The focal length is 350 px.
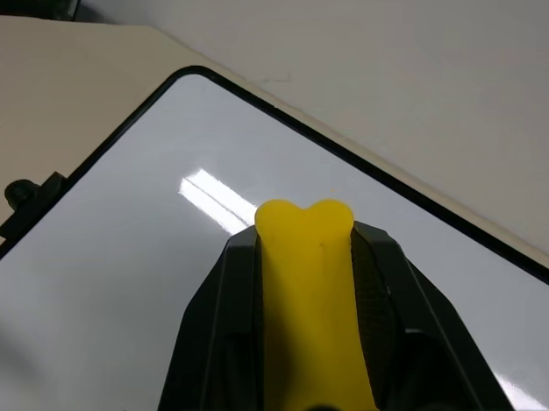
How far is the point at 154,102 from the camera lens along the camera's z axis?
165 mm

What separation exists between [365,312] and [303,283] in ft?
0.057

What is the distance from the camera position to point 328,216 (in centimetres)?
9.6

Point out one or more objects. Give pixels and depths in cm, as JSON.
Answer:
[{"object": "yellow eraser", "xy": [310, 285], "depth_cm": 8.9}]

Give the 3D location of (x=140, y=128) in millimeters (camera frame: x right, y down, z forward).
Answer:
(-61, -35, 157)

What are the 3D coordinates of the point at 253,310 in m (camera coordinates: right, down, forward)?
(-0.004, 0.019, 0.064)

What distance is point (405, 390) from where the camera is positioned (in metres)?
0.065

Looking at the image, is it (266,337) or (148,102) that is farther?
(148,102)

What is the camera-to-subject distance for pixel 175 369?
0.191ft

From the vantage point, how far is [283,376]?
0.083m

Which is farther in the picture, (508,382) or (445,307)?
(508,382)

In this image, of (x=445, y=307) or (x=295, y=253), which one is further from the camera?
(x=295, y=253)

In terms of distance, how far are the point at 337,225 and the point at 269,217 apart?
1.9 centimetres

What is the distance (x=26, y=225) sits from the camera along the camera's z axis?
5.69 inches

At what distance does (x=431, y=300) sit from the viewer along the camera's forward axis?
67 millimetres

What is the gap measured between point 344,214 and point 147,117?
0.109m

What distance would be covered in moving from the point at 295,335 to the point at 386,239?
0.032m

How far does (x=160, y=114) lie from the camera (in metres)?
0.158
